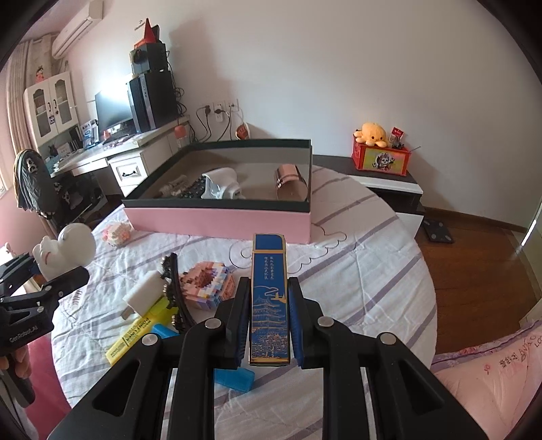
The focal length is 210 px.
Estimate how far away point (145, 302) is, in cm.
17.2
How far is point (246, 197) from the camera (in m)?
0.330
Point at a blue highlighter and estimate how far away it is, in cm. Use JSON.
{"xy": [240, 379], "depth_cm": 12.5}
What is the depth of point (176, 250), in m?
0.254
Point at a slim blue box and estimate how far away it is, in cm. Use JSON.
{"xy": [270, 326], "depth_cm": 9.0}
